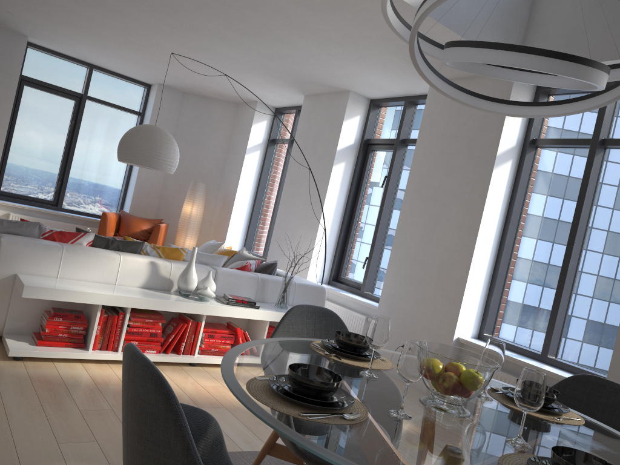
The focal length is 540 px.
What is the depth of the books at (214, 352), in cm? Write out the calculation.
Edges: (198, 350), (224, 354)
Real span ≈ 21.8 cm
Span in the image = sqrt((224 - 198)^2 + (354 - 350)^2) = 26 px
Distance = focal length * real span / span in the image = 540 * 21.8 / 26 = 452.8 cm
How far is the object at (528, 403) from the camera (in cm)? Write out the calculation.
Edges: (535, 369), (515, 448)
Real span ≈ 23.9 cm
Span in the image = sqrt((535 - 515)^2 + (448 - 369)^2) = 81 px
Distance = focal length * real span / span in the image = 540 * 23.9 / 81 = 159.3 cm
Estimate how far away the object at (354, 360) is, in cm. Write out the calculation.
Edges: (310, 346), (393, 367)
Real span ≈ 35.9 cm
Span in the image = sqrt((393 - 310)^2 + (367 - 346)^2) = 86 px
Distance = focal length * real span / span in the image = 540 * 35.9 / 86 = 225.4 cm
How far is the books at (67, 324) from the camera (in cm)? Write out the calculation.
Edges: (41, 321), (86, 328)
Real span ≈ 31.9 cm
Span in the image = sqrt((86 - 41)^2 + (328 - 321)^2) = 46 px
Distance = focal length * real span / span in the image = 540 * 31.9 / 46 = 374.5 cm
